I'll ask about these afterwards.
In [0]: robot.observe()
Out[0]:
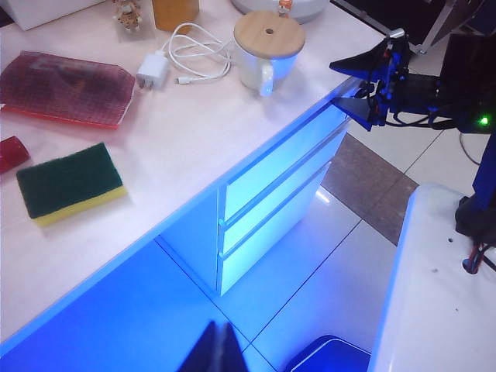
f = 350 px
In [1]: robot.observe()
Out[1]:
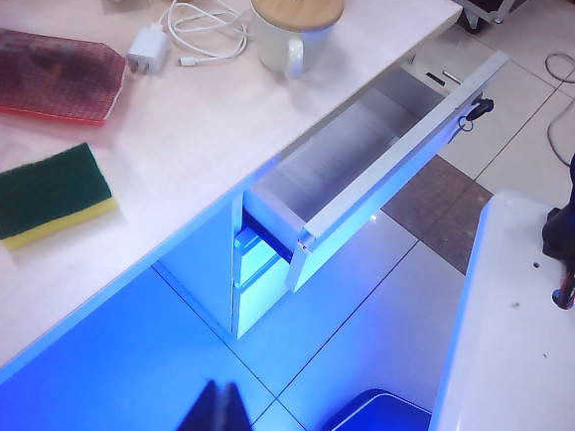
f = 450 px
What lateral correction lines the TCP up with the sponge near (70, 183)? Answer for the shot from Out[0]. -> Left 20.7 centimetres.
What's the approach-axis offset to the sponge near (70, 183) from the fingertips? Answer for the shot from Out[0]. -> Roughly 29.3 centimetres.
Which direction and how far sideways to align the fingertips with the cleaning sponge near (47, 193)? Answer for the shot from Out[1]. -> Left 19.3 centimetres.
